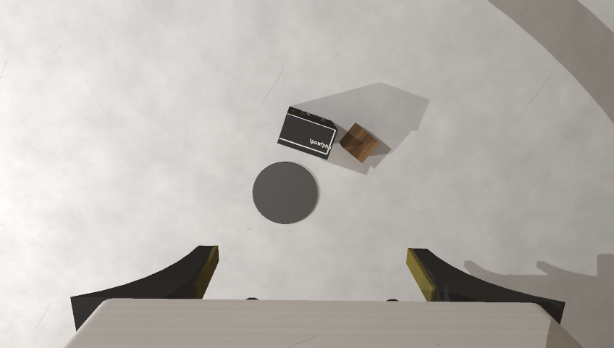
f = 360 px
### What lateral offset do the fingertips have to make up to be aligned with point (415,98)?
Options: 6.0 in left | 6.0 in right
6.0 in right

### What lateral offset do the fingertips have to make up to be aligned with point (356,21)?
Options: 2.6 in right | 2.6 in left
2.6 in right

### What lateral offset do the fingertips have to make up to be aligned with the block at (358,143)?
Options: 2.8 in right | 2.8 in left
2.8 in right

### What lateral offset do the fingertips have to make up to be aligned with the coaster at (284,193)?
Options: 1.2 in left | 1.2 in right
1.2 in left

